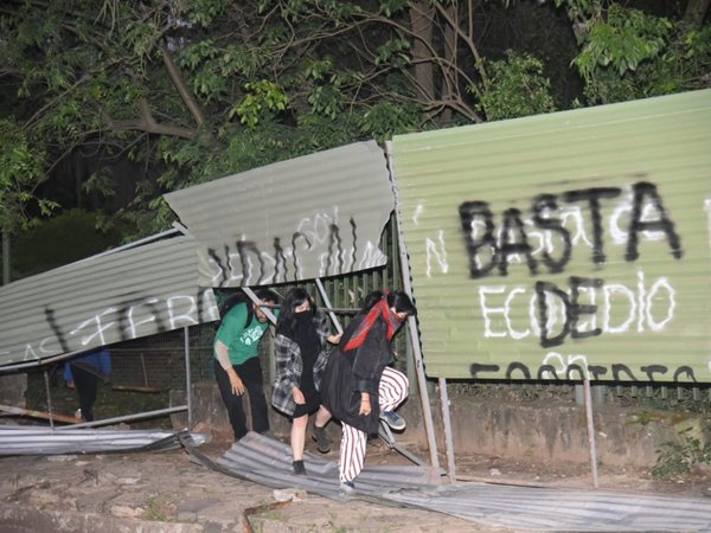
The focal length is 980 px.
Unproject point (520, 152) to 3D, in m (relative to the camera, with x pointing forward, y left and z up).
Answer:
(6.25, -1.05, 0.73)

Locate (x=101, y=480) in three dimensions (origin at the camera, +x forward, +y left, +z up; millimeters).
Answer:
(8133, 2105, -1772)

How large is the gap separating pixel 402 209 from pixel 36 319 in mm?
4372

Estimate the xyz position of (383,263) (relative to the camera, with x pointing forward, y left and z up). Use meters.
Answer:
(7.08, -0.20, 0.02)

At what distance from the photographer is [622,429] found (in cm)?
729

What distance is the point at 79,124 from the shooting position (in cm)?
1180

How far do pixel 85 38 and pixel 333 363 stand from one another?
5.98 m

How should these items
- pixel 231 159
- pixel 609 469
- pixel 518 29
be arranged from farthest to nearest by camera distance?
pixel 518 29
pixel 231 159
pixel 609 469

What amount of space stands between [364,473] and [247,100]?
12.8 ft

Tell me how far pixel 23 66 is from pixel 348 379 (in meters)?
7.16

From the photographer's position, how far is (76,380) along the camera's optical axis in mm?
10992

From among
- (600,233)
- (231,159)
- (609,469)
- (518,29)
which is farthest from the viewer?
(518,29)

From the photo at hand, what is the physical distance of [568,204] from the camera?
6176 mm

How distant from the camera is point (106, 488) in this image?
795 centimetres

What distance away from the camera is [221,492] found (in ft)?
24.7

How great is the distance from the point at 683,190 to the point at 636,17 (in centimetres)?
276

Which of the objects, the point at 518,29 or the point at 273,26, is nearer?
the point at 273,26

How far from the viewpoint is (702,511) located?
19.4ft

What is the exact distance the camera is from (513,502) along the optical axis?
21.0 feet

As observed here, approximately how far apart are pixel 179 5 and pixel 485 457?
18.3 ft

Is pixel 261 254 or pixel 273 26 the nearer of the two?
pixel 261 254

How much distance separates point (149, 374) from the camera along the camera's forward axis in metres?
11.8

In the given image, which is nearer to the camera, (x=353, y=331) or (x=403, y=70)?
(x=353, y=331)
